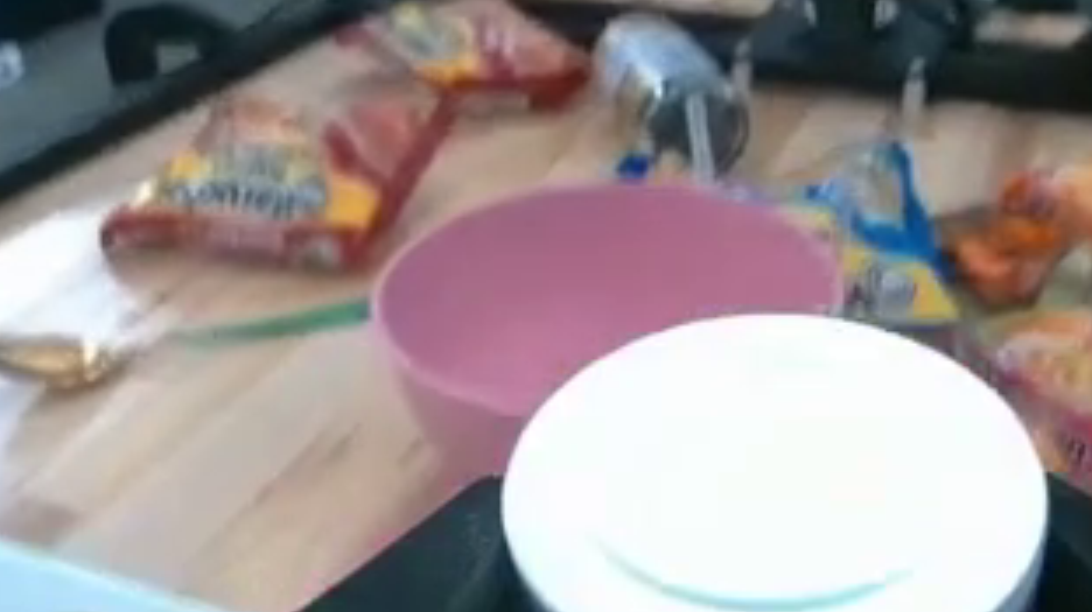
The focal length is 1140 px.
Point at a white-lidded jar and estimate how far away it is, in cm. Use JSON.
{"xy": [775, 473], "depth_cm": 9.2}
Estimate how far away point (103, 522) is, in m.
0.376
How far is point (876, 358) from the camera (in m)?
0.103
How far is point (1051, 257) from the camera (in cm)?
47.0
